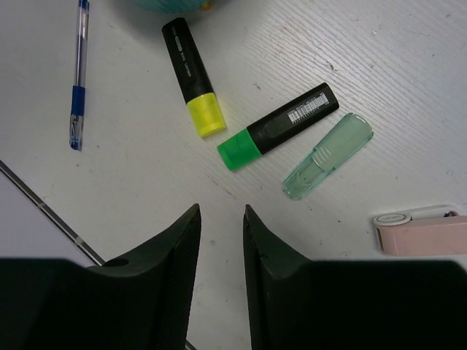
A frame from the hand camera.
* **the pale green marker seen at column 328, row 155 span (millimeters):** 86
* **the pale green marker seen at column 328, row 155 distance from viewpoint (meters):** 0.227
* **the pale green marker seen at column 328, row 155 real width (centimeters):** 2.5
